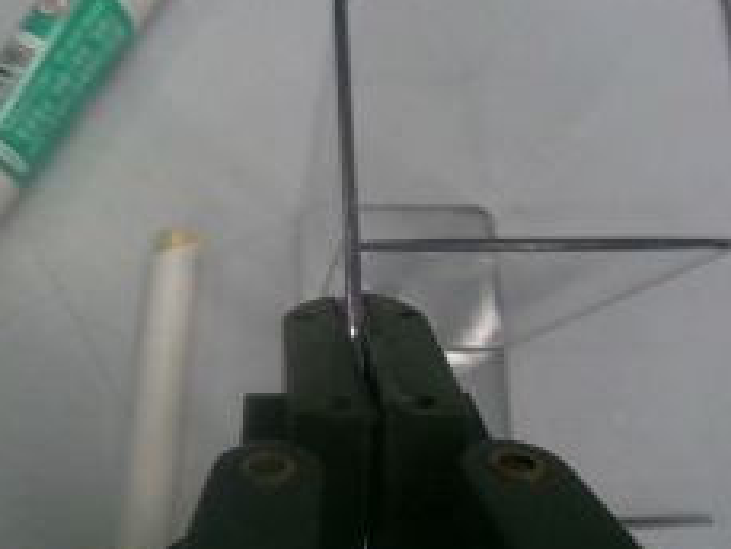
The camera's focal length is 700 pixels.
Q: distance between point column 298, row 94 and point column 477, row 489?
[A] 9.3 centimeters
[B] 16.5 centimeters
B
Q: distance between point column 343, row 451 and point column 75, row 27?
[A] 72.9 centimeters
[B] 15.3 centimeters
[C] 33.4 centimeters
B
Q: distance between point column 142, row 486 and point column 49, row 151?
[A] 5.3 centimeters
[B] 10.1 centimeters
B
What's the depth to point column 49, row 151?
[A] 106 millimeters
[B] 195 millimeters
B
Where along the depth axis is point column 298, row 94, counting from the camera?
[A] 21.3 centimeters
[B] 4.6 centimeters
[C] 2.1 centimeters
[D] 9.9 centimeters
A
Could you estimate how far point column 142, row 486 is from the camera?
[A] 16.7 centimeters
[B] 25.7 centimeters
A
